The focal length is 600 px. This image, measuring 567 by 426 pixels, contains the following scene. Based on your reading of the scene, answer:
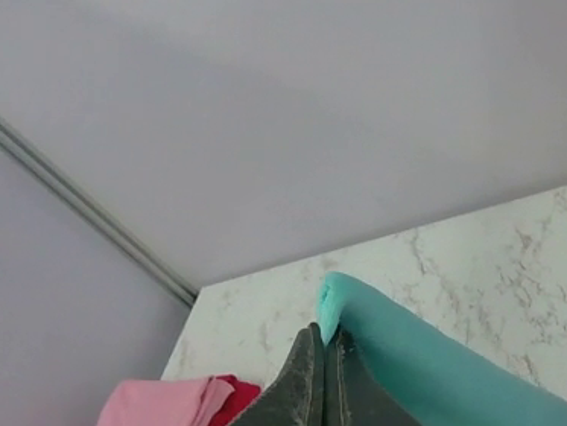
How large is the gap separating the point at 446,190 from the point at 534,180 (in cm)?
12.1

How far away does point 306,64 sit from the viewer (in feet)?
2.49

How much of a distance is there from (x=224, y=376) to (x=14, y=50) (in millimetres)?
548

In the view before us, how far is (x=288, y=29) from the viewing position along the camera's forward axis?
0.73 meters

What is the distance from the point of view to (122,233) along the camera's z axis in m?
1.12

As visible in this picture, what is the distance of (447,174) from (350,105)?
16.7 cm

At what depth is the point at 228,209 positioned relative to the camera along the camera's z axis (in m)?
1.00

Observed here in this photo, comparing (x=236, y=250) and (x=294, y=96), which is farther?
(x=236, y=250)

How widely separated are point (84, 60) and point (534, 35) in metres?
0.58

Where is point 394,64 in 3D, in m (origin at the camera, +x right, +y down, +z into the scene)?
(0.135, -0.178, 0.723)

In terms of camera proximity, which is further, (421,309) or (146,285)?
(146,285)

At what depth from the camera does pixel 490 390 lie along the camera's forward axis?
0.514ft

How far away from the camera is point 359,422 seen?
8.5cm

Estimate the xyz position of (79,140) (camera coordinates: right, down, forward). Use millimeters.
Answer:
(-318, -111, 975)

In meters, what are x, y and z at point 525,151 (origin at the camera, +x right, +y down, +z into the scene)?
(0.313, -0.080, 0.752)

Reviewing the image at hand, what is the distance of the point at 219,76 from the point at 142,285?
1.635 ft

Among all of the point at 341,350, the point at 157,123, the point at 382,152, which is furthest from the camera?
the point at 157,123

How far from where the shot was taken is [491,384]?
0.16 metres

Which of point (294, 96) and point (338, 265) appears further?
point (338, 265)

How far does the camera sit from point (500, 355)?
64.2 centimetres

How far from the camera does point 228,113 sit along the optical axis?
2.788 feet

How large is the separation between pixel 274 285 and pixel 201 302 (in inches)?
7.45

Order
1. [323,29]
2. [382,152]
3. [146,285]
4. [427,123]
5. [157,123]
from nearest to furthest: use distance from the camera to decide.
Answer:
1. [323,29]
2. [427,123]
3. [382,152]
4. [157,123]
5. [146,285]
